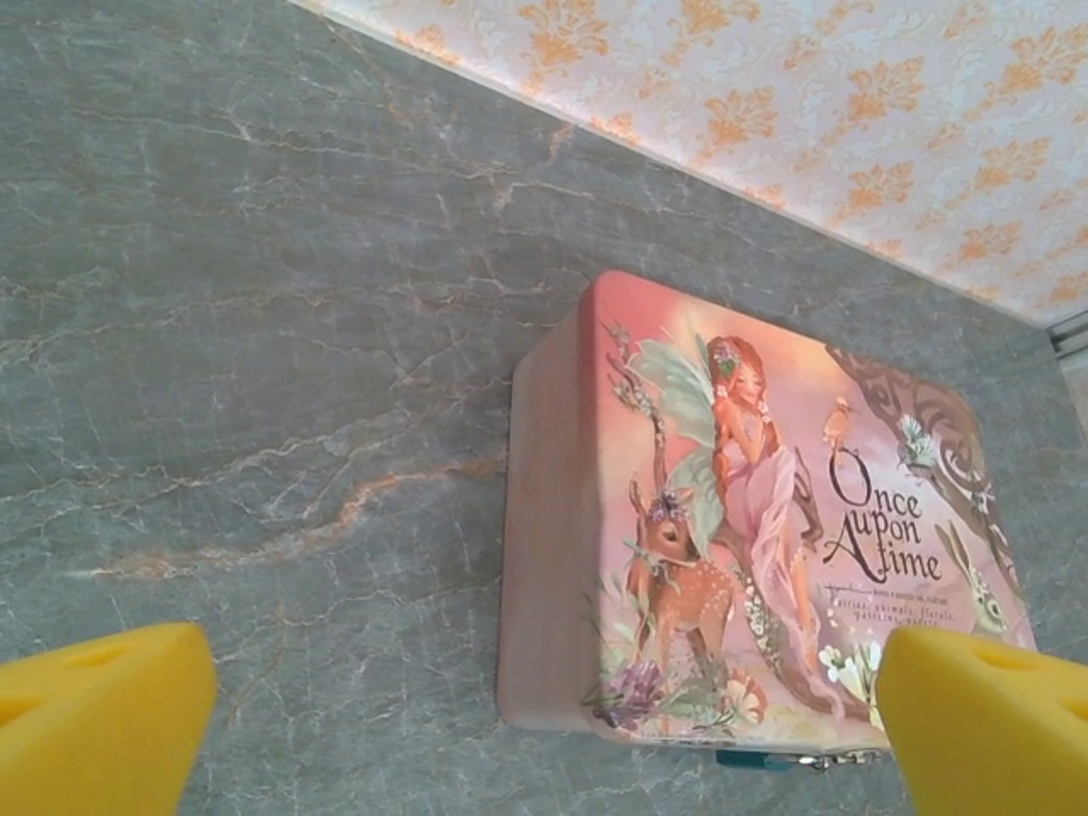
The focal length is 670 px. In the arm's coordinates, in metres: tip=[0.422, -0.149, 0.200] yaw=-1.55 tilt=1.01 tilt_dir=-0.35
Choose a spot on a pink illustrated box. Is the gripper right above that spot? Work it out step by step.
Pink illustrated box: at (742, 497)
Spot straight below the gripper: (295, 705)
Offset right in the image ≈ 0.144 m
Offset up in the image ≈ 0.074 m
Image right, in the arm's axes = (cos(yaw), sin(yaw)) = (cos(-1.55), sin(-1.55)) = (0.021, -1.000)
Image up, in the arm's axes = (-sin(yaw), cos(yaw)) = (1.000, 0.021)
Move = offset right × image right + offset up × image up = 0.144 × (0.021, -1.000) + 0.074 × (1.000, 0.021) = (0.077, -0.142) m
Target = tip + move = (0.422, -0.149) + (0.077, -0.142) = (0.499, -0.291) m
Length of the move = √(0.077² + (-0.142)²) = 0.162 m
Lined up (within 0.02 m)? 0.162 ≥ 0.02, so no
